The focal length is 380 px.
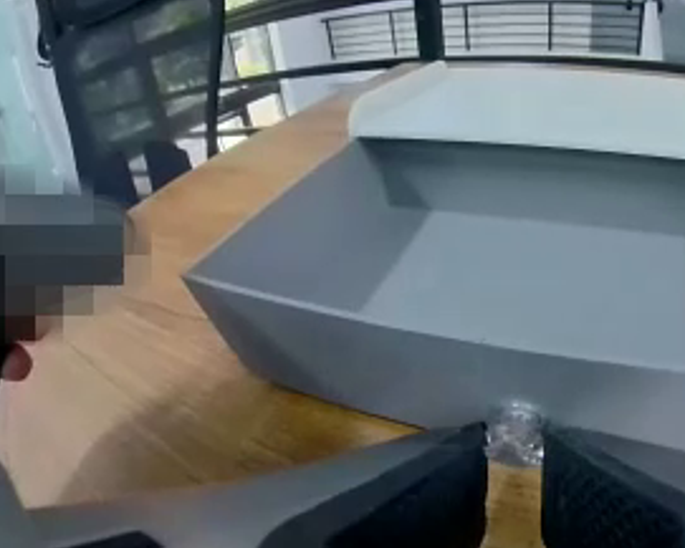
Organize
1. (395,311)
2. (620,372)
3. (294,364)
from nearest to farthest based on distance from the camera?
(620,372) < (294,364) < (395,311)

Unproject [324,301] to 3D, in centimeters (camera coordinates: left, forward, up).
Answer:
(0.9, 20.1, -1.4)

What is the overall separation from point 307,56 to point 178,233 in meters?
7.169

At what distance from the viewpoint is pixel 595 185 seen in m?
0.161

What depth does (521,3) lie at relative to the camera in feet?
14.142

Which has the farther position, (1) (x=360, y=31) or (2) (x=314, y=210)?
(1) (x=360, y=31)

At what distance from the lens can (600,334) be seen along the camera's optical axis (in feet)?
0.432

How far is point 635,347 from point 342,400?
0.395 ft

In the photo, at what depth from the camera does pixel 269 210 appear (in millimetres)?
185

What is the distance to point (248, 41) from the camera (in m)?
6.303

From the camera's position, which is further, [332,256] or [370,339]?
[332,256]

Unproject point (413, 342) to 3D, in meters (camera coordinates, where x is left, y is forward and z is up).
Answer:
(-0.021, 0.119, -0.021)

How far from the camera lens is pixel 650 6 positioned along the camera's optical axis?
121.73 inches

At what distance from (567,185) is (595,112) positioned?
44mm

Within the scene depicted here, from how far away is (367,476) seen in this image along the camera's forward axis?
79mm

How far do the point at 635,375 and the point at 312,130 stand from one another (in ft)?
1.540

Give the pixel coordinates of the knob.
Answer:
(511,433)

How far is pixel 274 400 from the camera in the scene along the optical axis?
170mm
